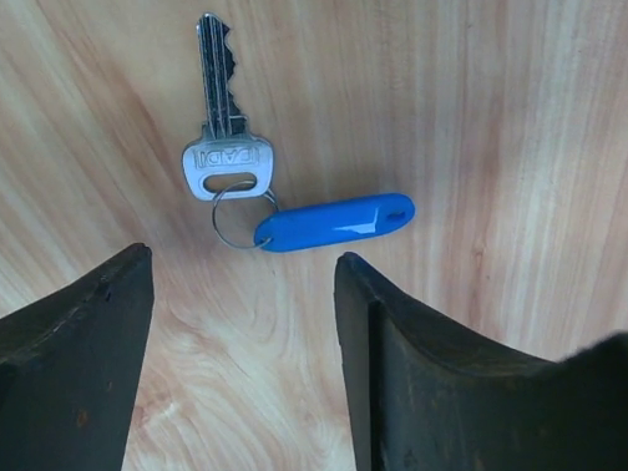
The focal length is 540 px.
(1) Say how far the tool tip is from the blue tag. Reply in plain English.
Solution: Looks like 3.7 cm.
